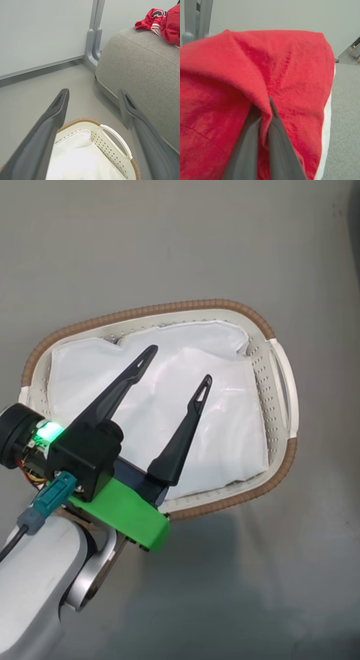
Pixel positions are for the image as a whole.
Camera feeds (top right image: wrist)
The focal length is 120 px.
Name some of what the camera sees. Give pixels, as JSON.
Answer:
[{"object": "plain red garment", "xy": [211, 87]}]

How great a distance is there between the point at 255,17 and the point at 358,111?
47.5 centimetres

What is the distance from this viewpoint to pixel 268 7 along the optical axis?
1.604 feet

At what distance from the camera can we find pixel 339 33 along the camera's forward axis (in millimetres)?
747

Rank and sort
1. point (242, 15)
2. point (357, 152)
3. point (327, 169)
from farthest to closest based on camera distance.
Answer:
point (242, 15)
point (357, 152)
point (327, 169)

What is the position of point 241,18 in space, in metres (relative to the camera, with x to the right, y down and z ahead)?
(-0.108, -0.277, 0.476)

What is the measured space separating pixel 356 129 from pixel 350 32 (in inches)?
30.01

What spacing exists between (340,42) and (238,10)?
663mm

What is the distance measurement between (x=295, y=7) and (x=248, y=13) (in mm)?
200

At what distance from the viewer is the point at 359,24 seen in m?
0.743

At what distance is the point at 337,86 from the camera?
29.8 cm

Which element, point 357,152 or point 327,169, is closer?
point 327,169

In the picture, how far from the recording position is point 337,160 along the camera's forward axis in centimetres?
16.2

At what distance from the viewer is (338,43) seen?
0.807m

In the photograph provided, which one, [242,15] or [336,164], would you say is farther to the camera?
[242,15]

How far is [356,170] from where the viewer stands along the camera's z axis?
0.162m

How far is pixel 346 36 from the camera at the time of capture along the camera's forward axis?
2.573 feet

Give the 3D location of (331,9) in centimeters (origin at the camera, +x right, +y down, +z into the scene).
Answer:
(28.4, -37.2, 60.4)
